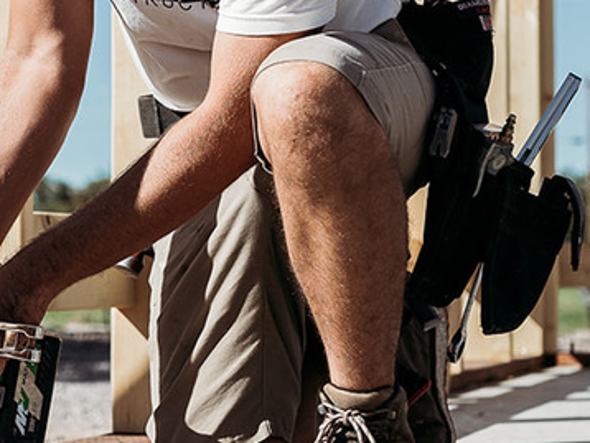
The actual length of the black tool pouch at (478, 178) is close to 0.36 m.
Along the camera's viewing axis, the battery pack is 1.75 m out.
